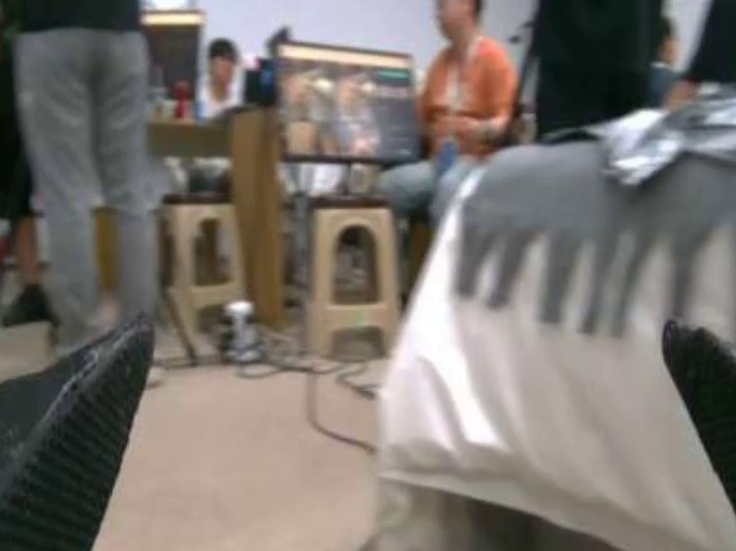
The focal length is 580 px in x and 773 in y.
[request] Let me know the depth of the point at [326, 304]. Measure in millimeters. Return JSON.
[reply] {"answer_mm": 1985}
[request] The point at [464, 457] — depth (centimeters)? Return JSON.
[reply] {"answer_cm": 68.3}
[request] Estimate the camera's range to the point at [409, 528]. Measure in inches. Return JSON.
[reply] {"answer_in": 32.6}
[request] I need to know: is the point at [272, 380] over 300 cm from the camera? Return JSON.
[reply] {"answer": false}
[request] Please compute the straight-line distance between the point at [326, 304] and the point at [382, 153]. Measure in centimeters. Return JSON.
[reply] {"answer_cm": 46.1}
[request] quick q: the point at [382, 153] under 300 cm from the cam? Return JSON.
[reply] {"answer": true}
